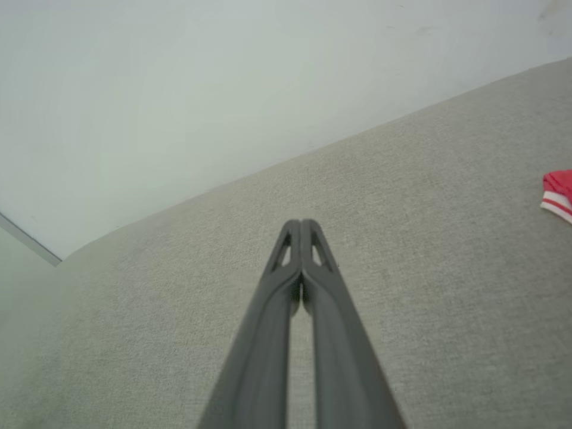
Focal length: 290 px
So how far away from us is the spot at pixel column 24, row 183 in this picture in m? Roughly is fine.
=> About 0.83 m.
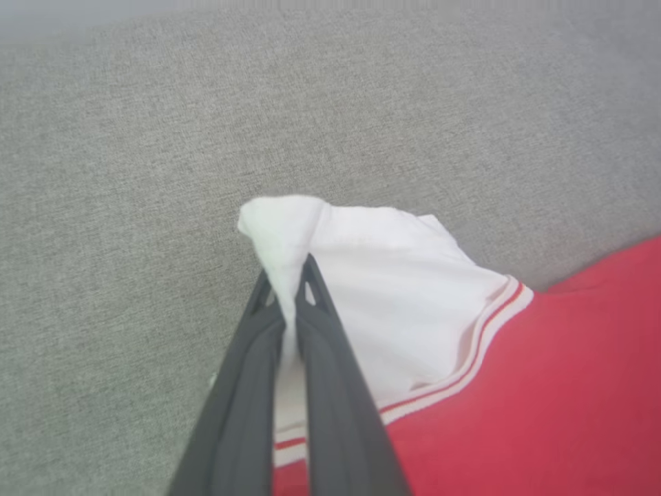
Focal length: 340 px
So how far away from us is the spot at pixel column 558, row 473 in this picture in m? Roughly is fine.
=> About 0.17 m.
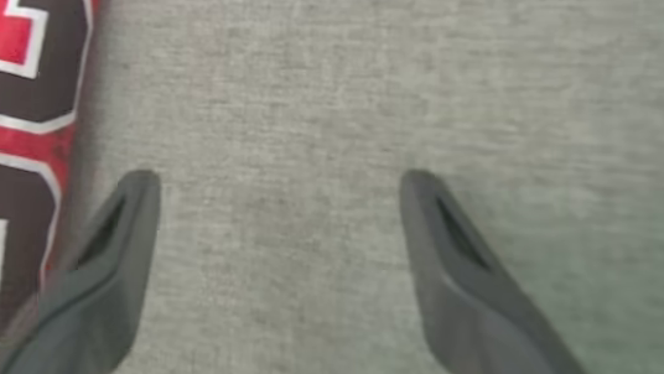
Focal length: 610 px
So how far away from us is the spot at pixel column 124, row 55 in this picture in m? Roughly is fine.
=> About 0.14 m.
